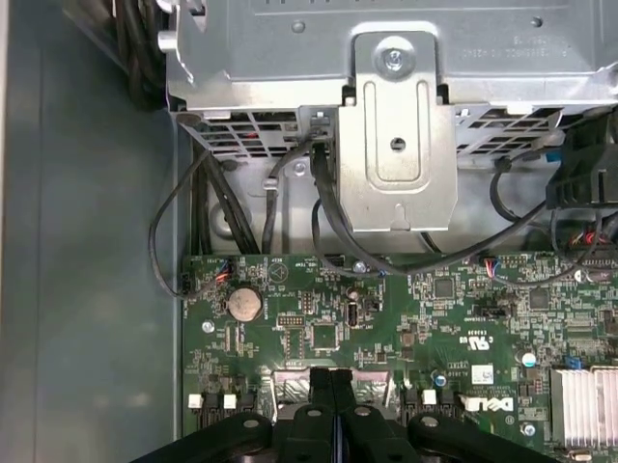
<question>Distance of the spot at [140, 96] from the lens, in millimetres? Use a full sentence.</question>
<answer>The image puts the spot at [140, 96] at a depth of 175 mm.</answer>
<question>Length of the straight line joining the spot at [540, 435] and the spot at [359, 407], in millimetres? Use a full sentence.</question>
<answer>The direct distance between the spot at [540, 435] and the spot at [359, 407] works out to 183 mm.</answer>
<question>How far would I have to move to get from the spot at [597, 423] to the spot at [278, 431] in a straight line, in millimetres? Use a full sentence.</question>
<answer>In the real scene, the spot at [597, 423] and the spot at [278, 431] are separated by 218 mm, point to point.</answer>
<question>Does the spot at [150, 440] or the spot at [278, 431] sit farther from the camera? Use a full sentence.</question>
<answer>For the spot at [150, 440] versus the spot at [278, 431], the deeper object is the spot at [150, 440].</answer>
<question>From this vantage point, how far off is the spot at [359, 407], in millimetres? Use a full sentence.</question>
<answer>From the lens, the spot at [359, 407] is about 116 mm away.</answer>
